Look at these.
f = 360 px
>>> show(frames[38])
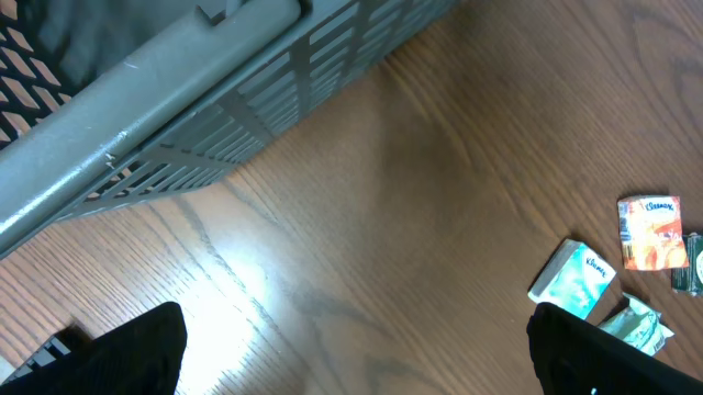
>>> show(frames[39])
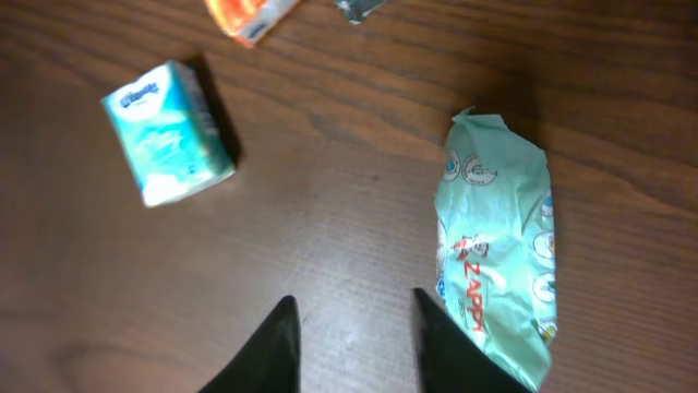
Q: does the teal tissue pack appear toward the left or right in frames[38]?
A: right
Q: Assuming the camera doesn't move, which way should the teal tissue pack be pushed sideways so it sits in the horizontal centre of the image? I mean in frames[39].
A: right
